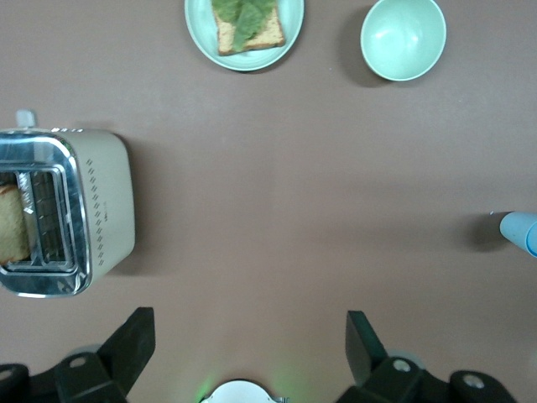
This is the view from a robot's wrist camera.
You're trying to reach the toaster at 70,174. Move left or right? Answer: Left.
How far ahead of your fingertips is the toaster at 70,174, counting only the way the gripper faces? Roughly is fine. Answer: ~0.30m.
